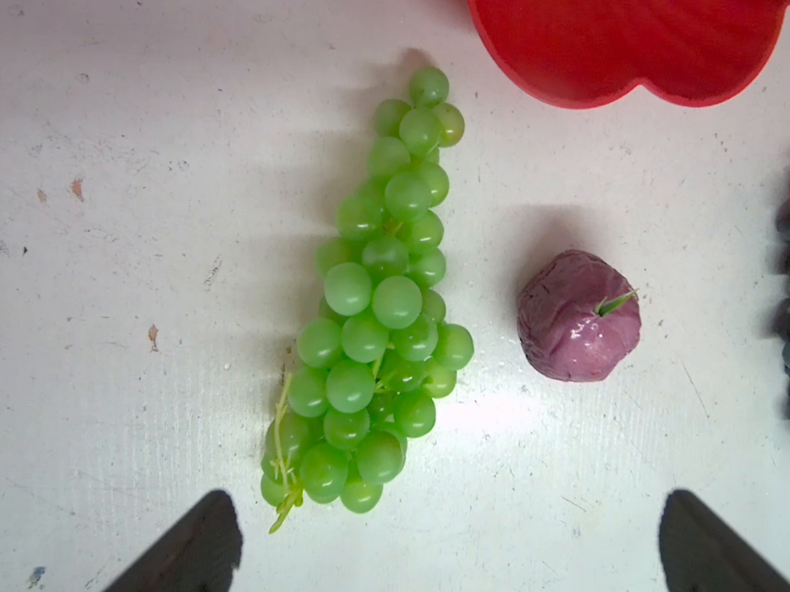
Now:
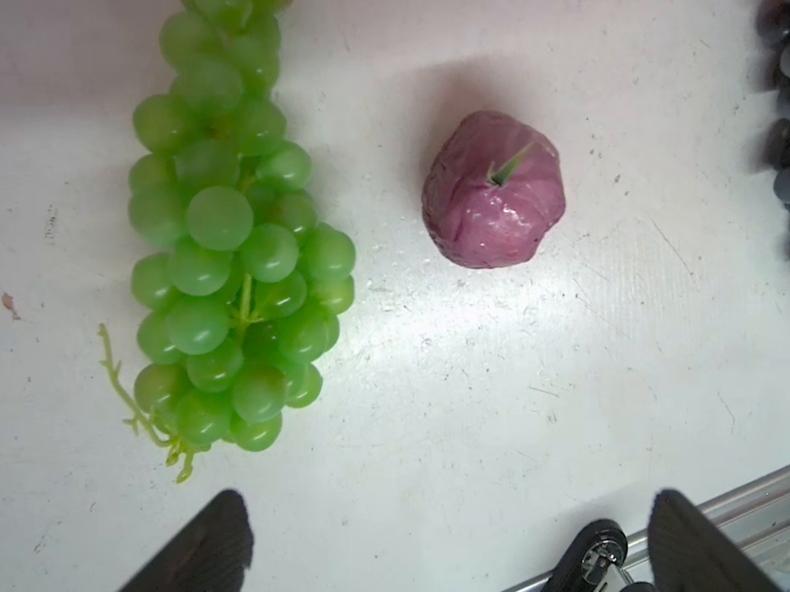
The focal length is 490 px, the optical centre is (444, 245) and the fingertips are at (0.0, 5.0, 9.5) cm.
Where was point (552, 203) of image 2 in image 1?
[632, 336]
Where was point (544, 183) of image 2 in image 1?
[630, 319]
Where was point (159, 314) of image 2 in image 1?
[316, 371]
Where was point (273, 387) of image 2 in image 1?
[394, 454]
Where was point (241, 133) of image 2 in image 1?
[410, 235]
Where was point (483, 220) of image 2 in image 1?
[581, 341]
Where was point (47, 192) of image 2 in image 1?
[219, 246]
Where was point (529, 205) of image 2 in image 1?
[617, 335]
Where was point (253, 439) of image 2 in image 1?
[359, 500]
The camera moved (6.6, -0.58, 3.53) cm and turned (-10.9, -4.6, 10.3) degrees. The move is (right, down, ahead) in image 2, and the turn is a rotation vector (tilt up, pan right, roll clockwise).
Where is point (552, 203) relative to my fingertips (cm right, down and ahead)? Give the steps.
Match in image 1: (632, 336)
Lens distortion: small
With the camera's turn undone = (632, 336) rotated by (10.9, 4.6, -10.3) degrees = (682, 204)
Disparity in x = 682 - 552 = 130 px
Pixels from centre = 682 - 444 = 238 px
Depth = (focal length * move right - pixels from centre * move ahead) / disparity = (490 * 6.6 - 238 * 3.53) / 130 = (3234 - 840.14) / 130 = 2393.86 / 130 = 18.4 cm
Right of the camera = (x - centre x) * depth / focal length = (552 - 444) * 18.4 / 490 = 4.1 cm
Down from the camera = (y - centre y) * depth / focal length = (203 - 245) * 18.4 / 490 = -1.6 cm
From the fingertips = (right, down, depth) - fingertips = (4.1, -1.6, 18.4) - (0.0, 5.0, 9.5) = (4.1, -6.6, 8.9) cm
Between the fingers? no
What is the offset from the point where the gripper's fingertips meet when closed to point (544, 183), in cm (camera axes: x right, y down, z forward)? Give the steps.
Match in image 1: (630, 319)
Lens distortion: small
With the camera's turn undone = (630, 319) rotated by (10.9, 4.6, -10.3) degrees = (678, 188)
Disparity in x = 678 - 544 = 134 px
Pixels from centre = 678 - 444 = 234 px
Depth = (focal length * move right - pixels from centre * move ahead) / disparity = (490 * 6.6 - 234 * 3.53) / 134 = (3234 - 826.02) / 134 = 2407.98 / 134 = 18.0 cm
Right of the camera ~ 3.7 cm
Down from the camera ~ -2.1 cm
From the fingertips = (right, down, depth) - fingertips = (3.7, -2.1, 18.0) - (0.0, 5.0, 9.5) = (3.7, -7.1, 8.5) cm
Between the fingers? no
